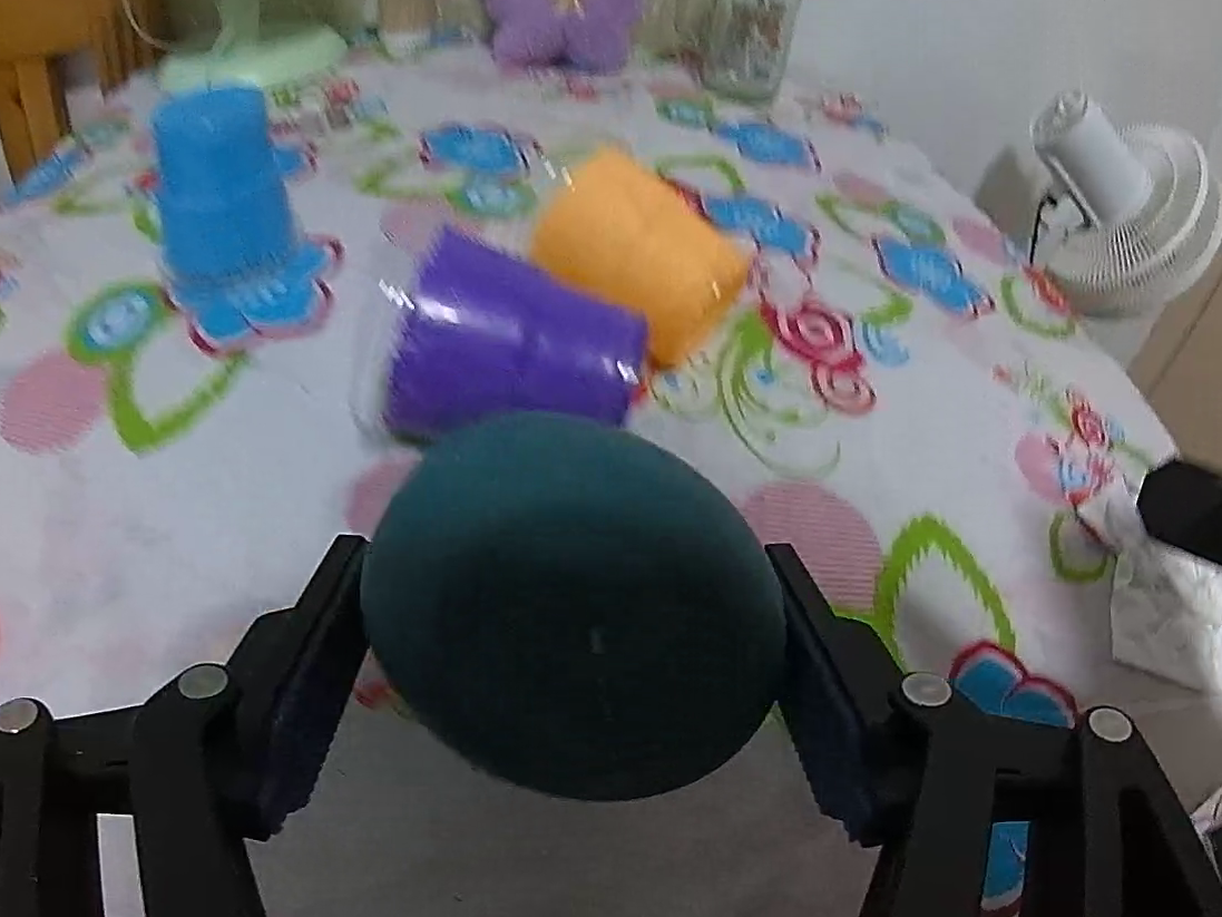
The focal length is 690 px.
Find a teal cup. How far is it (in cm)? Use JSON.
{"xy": [570, 607], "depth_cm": 8.4}
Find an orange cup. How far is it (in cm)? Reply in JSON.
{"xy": [639, 247], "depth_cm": 24.6}
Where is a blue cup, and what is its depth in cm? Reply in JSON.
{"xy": [217, 182], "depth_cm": 25.6}
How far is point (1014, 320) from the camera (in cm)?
34.2
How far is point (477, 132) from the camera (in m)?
0.432
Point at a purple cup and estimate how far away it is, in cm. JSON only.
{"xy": [514, 343], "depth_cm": 19.4}
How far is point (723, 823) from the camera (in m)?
0.145
